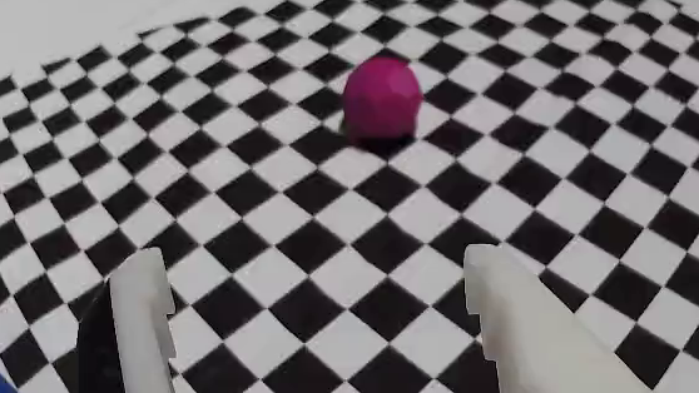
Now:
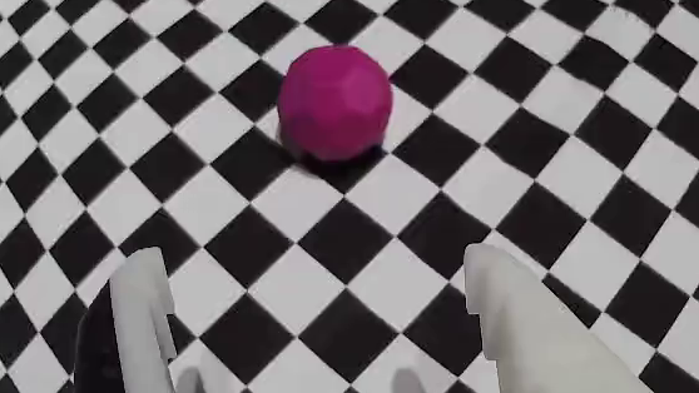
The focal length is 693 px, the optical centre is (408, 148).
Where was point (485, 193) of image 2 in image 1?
[487, 162]
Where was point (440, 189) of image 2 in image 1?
[456, 159]
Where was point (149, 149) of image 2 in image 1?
[241, 136]
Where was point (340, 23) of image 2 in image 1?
hidden
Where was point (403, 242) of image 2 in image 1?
[430, 189]
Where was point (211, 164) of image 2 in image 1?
[289, 145]
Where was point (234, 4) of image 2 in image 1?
[306, 53]
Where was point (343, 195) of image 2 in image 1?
[387, 163]
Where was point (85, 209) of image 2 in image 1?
[187, 171]
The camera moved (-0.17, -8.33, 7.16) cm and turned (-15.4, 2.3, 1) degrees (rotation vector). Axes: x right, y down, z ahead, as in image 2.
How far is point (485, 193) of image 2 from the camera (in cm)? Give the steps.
In image 1: (487, 162)
Lens distortion: small
Corrected for the turn = (487, 162) rotated by (15.4, -2.3, -1) degrees = (459, -29)
Shift in y = -29 − 193 = -222 px
Pixels from centre = -29 − 148 = -177 px
Depth = (focal length × move down − pixels from centre × move ahead) ÷ shift = (693 × (-8.33) − (-177) × 7.16) ÷ (-222) = (-5772.69 − (-1267.32)) ÷ (-222) = -4505.37 ÷ (-222) = 20.3 cm
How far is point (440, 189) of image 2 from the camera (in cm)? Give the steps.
In image 1: (456, 159)
Lens distortion: small
Corrected for the turn = (456, 159) rotated by (15.4, -2.3, -1) degrees = (428, -32)
Shift in y = -32 − 189 = -221 px
Pixels from centre = -32 − 148 = -180 px
Depth = (focal length × move down − pixels from centre × move ahead) ÷ shift = (693 × (-8.33) − (-180) × 7.16) ÷ (-221) = (-5772.69 − (-1288.8)) ÷ (-221) = -4483.89 ÷ (-221) = 20.3 cm
